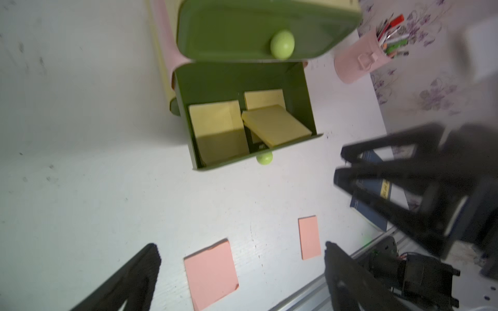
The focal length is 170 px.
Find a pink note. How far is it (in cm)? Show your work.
Pixel: (210, 266)
Edges: (188, 280), (235, 270)
Span in pixels = √((235 - 188)² + (280 - 270)²) = 48 px
Physical span ≈ 7.8 cm
Distance from the camera = focal length · physical span / span in pixels = 170 · 7.8 / 48 = 27.6 cm
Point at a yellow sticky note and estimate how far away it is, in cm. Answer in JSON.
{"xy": [216, 121], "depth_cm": 25.3}
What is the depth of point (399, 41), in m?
0.42
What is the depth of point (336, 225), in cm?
42.3
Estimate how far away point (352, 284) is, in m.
0.08
